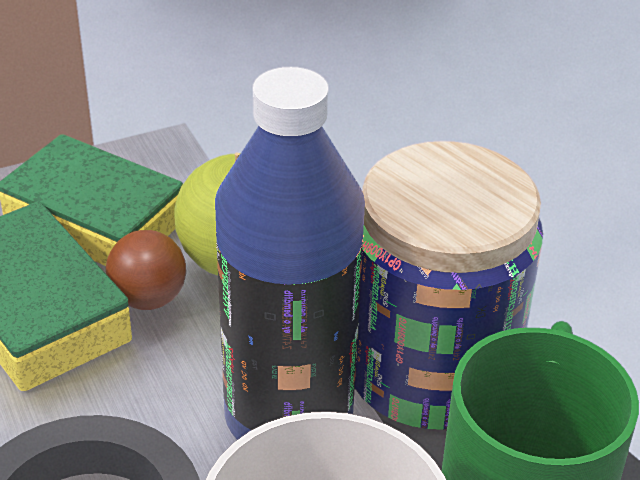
Out of the sponge at (93, 194) and the jar at (440, 271), which is closer in? Return JSON. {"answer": "jar"}
Depth to the ball at (147, 268), please. (Unit: metres) Round it. Return JSON. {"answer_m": 0.65}
How far off is pixel (582, 476) from whoever took this picture in metres? Round it. Return JSON. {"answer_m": 0.48}
Find the distance between the mug at (539, 409) and the camera. (Unit: metres) Round it. Return JSON. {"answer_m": 0.55}
Work out how far pixel (189, 232) is from the camera's viewpoint. (Unit: metres) Round it. Return JSON. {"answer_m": 0.66}
Report the depth value at pixel (405, 175). (Unit: metres) Round it. Return JSON. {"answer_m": 0.58}
Between pixel (498, 279) and pixel (238, 84), how much farther out is the latter in metres? Round it. Return JSON. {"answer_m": 1.68}
